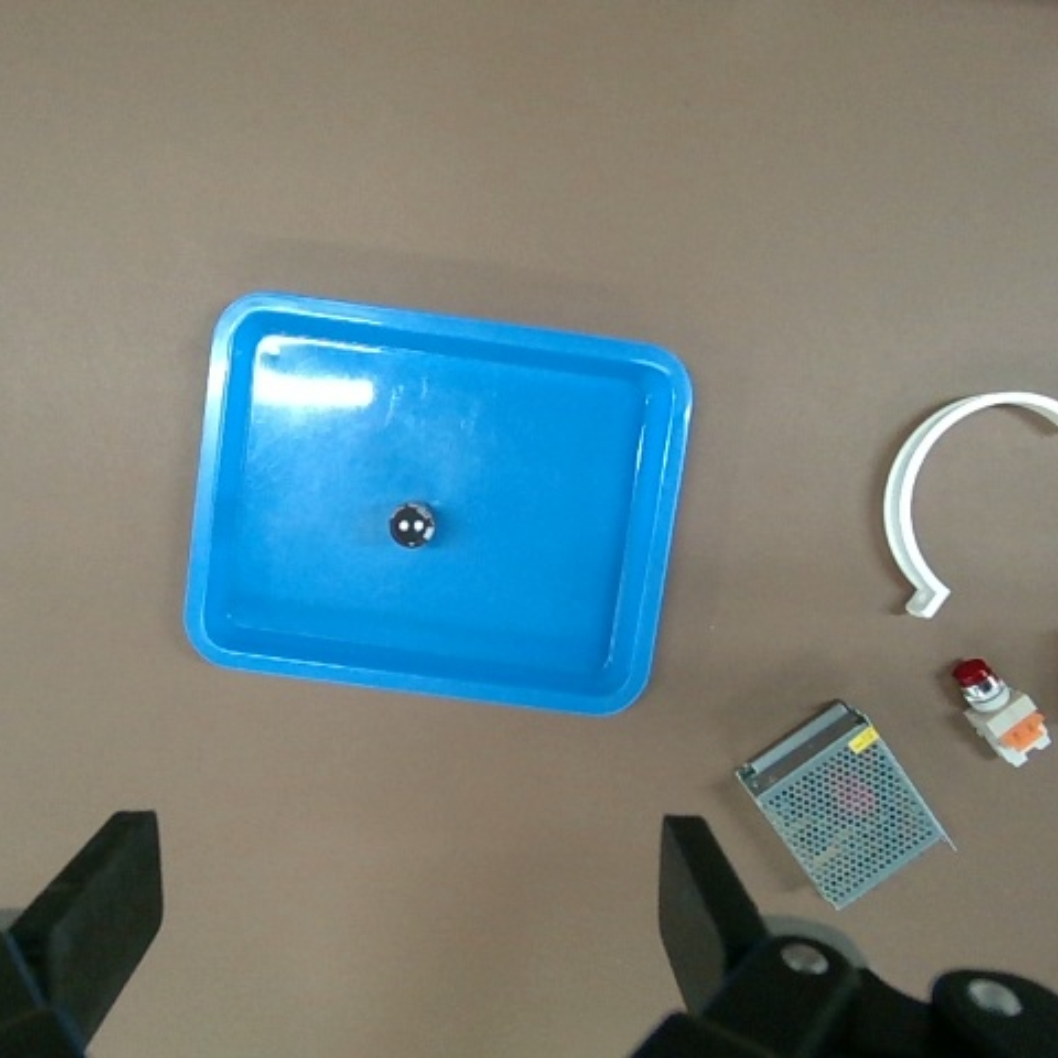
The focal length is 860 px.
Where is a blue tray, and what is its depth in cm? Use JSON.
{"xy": [364, 424], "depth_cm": 62.0}
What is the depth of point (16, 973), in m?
0.101
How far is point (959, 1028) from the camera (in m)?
0.091
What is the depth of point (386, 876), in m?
0.655
